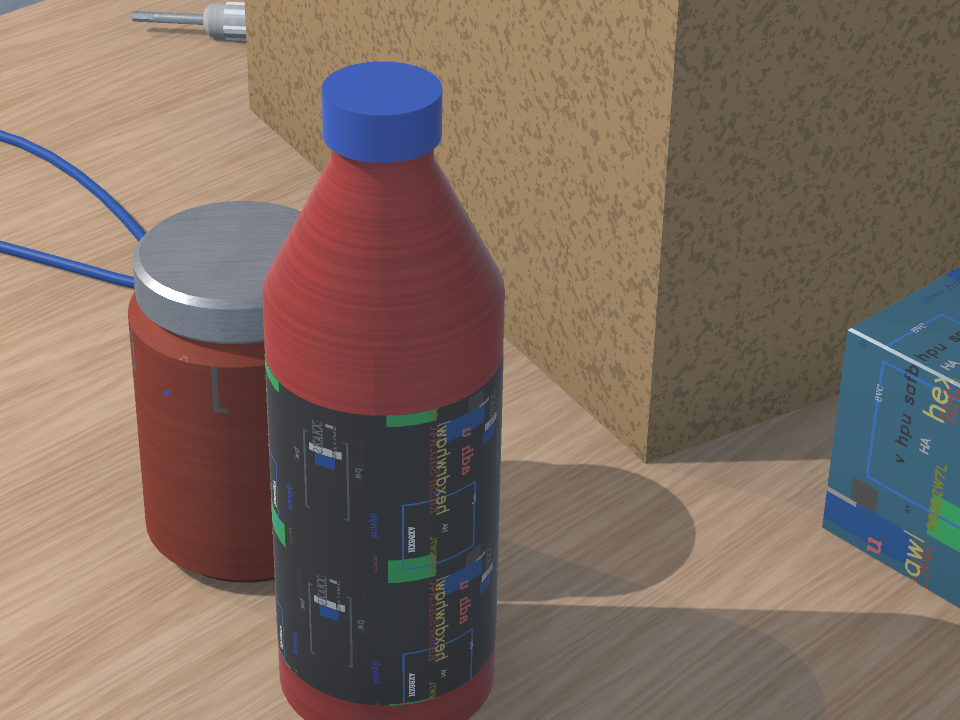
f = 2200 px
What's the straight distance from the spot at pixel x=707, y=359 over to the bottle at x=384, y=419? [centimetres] It comes to 19.6 centimeters.
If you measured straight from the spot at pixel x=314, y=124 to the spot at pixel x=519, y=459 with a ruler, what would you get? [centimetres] Somewhere around 21.9 centimeters.
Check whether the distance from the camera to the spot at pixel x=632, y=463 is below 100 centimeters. yes
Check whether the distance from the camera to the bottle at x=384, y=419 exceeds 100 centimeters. no
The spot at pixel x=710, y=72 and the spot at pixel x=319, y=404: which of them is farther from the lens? The more distant is the spot at pixel x=710, y=72.
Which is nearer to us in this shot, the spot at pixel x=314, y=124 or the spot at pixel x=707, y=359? It's the spot at pixel x=707, y=359.
